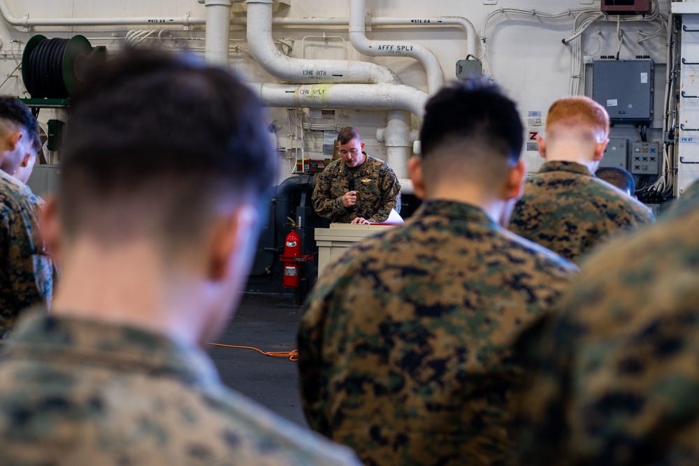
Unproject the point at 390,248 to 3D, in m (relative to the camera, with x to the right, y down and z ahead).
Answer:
(0.08, 0.03, 1.57)

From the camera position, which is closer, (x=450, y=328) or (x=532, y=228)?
(x=450, y=328)

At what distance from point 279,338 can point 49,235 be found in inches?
229

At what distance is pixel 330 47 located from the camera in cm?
888

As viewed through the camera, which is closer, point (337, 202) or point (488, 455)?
point (488, 455)

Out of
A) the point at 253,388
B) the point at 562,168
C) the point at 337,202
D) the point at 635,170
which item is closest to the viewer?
the point at 562,168

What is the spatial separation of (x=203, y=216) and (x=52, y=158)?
936 cm

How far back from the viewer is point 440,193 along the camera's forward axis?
1.65 meters

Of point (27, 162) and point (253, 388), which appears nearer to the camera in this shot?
point (27, 162)

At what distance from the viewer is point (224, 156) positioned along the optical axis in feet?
2.59

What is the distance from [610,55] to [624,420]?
8260 mm

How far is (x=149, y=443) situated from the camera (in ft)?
2.21

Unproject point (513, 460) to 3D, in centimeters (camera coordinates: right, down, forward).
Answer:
(30, 41, 148)

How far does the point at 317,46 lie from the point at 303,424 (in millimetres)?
5477

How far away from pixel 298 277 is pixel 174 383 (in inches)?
296

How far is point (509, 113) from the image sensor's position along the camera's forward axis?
1.79 m

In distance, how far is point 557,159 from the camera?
2.57 metres

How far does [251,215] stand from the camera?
84cm

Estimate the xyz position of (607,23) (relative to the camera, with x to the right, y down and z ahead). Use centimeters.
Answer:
(259, -211, 823)

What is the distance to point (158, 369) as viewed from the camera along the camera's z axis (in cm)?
70

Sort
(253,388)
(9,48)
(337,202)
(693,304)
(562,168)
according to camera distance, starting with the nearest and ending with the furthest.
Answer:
(693,304)
(562,168)
(253,388)
(337,202)
(9,48)

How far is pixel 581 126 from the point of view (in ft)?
8.58

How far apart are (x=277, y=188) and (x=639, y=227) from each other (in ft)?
21.4
